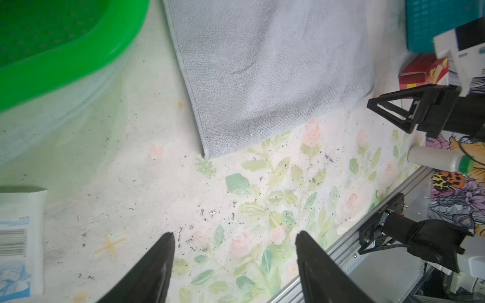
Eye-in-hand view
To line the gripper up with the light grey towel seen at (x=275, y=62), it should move 0.061m right and 0.078m up.
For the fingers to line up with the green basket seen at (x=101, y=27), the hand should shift 0.073m left.
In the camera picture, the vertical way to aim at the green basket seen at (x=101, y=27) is up.
